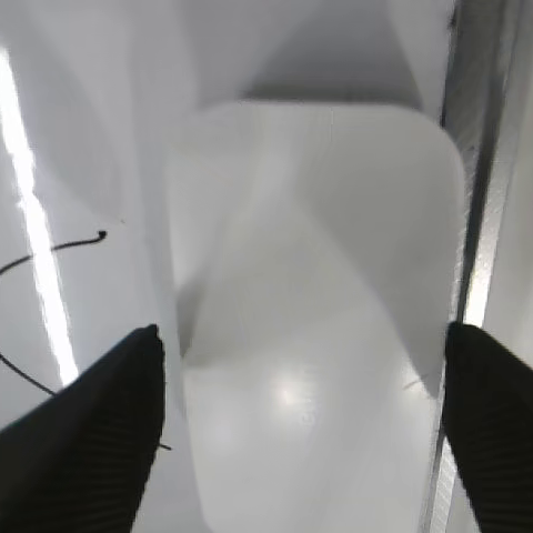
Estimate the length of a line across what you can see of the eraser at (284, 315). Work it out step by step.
True size ≈ 6.3 cm
Opposite edges: (180, 315), (449, 315)
Size in the image = 449 - 180 = 269 px
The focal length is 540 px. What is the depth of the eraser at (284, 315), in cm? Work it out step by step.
Distance from the camera = focal length · true size / size in the image = 540 · 6.3 / 269 = 12.6 cm
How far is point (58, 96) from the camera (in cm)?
13.9
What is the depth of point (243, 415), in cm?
14.2
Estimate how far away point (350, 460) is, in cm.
14.7
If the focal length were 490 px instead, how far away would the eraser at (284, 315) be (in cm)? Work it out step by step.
Distance from the camera = focal length · true size / size in the image = 490 · 6.3 / 269 = 11.5 cm
